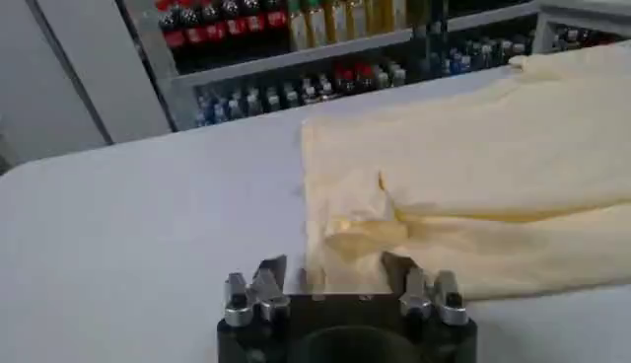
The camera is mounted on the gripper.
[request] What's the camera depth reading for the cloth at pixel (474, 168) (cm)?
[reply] 30.8 cm
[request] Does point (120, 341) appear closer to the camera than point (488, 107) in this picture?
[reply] yes
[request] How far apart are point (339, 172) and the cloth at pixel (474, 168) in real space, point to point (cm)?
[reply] 13.0 cm
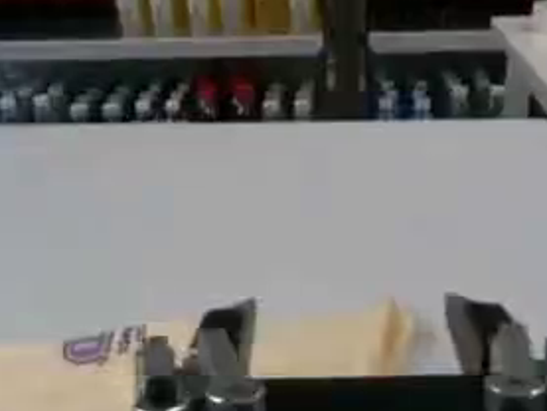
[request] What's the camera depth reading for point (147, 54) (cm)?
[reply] 140.6 cm
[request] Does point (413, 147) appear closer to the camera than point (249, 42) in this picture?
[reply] yes
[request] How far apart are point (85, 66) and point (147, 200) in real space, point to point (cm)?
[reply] 125.8 cm
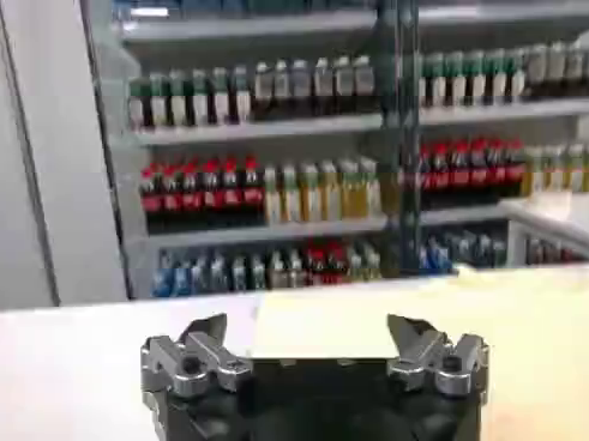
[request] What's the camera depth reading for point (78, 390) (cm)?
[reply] 43.0 cm
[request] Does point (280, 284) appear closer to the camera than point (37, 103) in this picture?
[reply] yes
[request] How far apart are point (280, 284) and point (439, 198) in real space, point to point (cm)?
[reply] 67.3 cm
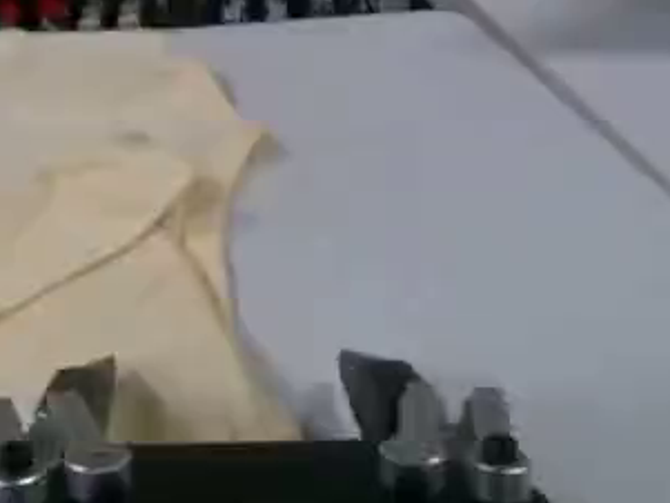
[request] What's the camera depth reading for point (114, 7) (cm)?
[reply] 132.7 cm
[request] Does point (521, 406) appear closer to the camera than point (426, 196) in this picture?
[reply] yes
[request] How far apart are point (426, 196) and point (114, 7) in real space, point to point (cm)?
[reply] 116.6 cm
